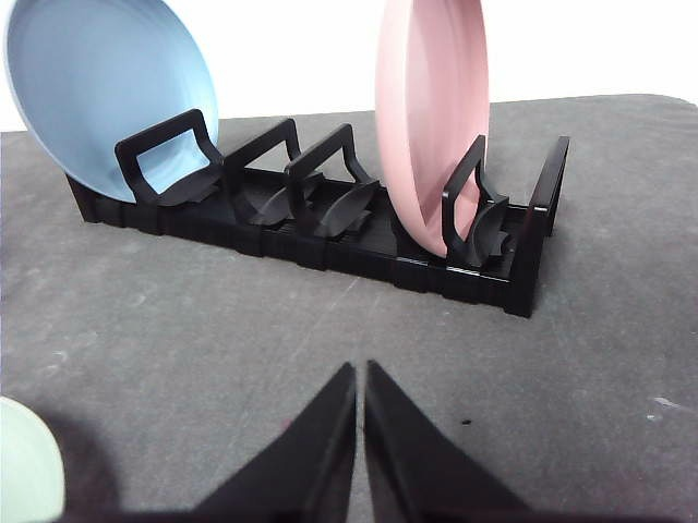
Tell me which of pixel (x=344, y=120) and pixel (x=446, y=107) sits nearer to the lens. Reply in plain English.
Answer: Going with pixel (x=446, y=107).
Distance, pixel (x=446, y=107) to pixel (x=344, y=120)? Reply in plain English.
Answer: 309 millimetres or so.
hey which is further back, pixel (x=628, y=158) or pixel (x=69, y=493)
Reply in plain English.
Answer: Pixel (x=628, y=158) is deeper.
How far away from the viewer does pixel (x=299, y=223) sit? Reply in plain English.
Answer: About 366 millimetres.
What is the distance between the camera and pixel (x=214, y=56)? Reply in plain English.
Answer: Maybe 663 millimetres.
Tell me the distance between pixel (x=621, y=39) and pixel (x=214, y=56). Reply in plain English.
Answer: About 538 millimetres.
